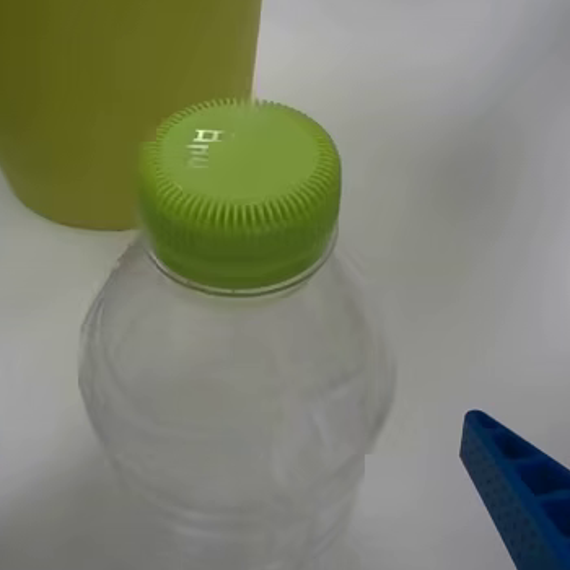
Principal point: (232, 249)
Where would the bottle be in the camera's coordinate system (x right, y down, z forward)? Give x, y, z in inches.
0.0, 0.8, 4.3
